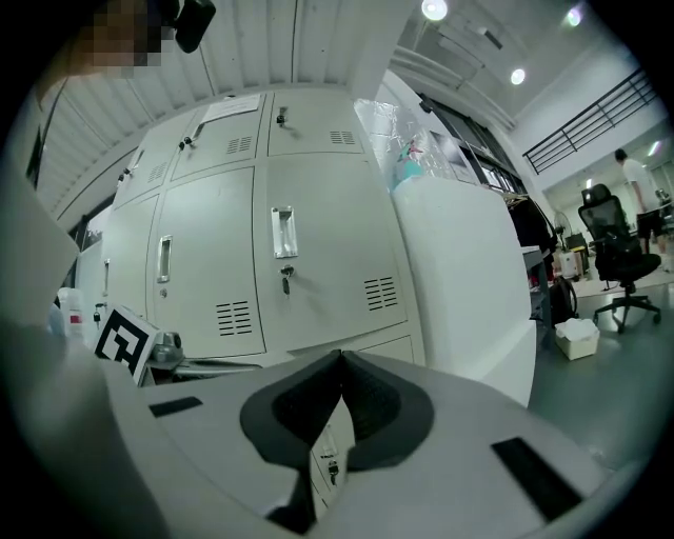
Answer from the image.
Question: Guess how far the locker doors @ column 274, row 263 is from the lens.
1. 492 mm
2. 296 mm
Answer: 2. 296 mm

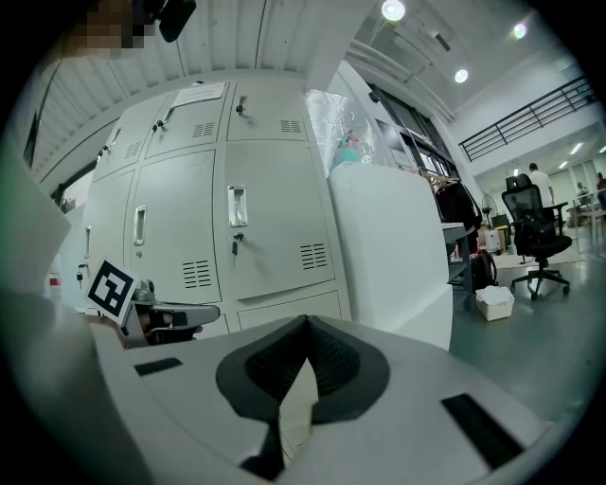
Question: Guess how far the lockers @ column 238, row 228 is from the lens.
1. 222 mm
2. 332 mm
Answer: 2. 332 mm

